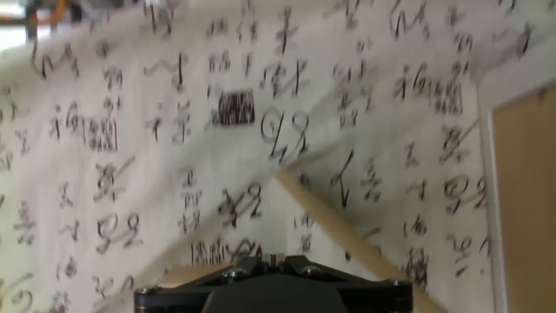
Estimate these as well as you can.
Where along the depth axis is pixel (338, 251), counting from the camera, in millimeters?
Maybe 333 millimeters.
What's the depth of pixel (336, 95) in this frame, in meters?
0.339 meters, roughly.
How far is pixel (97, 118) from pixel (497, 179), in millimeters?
Just about 337 millimeters.
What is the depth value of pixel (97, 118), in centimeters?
Estimated at 33.8 centimeters.
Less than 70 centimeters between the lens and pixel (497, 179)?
yep
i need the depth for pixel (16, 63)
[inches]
About 13.2 inches from the camera.
